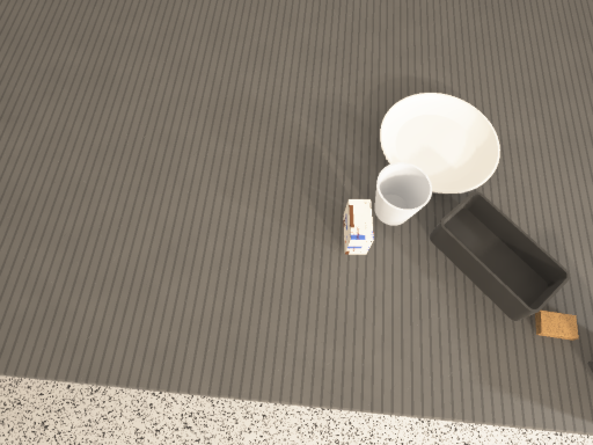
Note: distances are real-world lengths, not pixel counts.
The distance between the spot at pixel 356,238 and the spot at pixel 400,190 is 14 centimetres.
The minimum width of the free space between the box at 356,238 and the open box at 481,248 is 10 centimetres.
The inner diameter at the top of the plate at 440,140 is 19 centimetres.
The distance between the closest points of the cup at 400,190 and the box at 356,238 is 1 centimetre.
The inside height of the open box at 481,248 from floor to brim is 5 centimetres.
